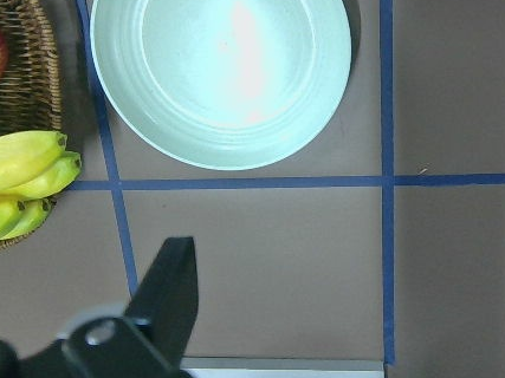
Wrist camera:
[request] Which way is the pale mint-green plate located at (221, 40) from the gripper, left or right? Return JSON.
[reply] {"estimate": "left"}
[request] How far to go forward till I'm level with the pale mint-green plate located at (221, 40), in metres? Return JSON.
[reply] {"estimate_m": 0.282}
